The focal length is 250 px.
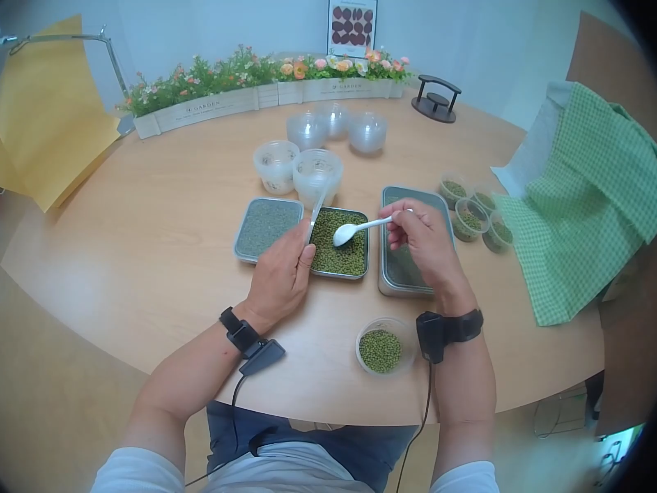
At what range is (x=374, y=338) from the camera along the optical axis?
0.382 metres

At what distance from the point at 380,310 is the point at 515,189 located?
60.3cm

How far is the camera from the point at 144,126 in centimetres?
58.0

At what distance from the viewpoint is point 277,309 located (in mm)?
328

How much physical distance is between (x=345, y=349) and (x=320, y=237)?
7.81 inches

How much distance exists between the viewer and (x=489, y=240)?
1.622ft

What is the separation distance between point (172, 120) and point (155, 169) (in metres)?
0.214

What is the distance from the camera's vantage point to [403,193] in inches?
19.23

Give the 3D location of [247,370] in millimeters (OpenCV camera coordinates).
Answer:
(-112, 179, 318)

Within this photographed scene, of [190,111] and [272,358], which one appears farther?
[190,111]

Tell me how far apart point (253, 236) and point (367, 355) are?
277 mm

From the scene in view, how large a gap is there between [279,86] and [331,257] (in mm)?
606

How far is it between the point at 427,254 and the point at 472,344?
133 mm

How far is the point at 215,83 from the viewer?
579 mm

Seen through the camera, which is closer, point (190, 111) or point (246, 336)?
point (246, 336)

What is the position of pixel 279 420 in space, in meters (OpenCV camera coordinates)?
(-0.101, 0.405, 0.477)

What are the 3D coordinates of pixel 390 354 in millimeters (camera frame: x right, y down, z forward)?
(100, 167, 361)

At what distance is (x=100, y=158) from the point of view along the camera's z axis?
20.98 inches

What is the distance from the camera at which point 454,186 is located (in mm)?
547

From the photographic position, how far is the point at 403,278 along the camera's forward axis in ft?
1.375
